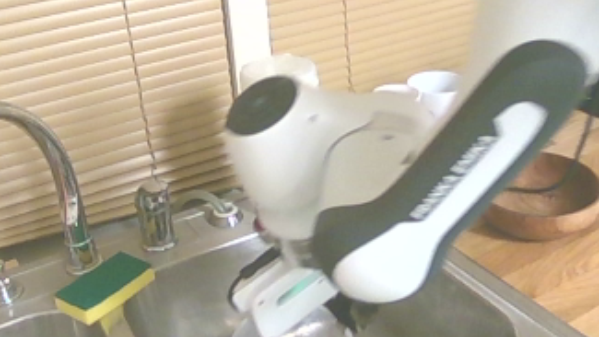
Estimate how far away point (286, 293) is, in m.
0.703
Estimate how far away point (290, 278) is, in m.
0.691
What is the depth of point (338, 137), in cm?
59.0
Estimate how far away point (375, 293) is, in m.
0.532
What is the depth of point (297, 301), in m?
0.713
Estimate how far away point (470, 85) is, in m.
0.453
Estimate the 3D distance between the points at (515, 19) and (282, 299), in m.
0.386
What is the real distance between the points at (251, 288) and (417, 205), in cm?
25.3
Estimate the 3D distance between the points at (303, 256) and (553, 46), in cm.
32.4
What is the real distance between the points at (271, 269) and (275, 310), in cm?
4.3
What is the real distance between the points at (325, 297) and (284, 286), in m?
0.062
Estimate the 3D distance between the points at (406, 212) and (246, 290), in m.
0.249
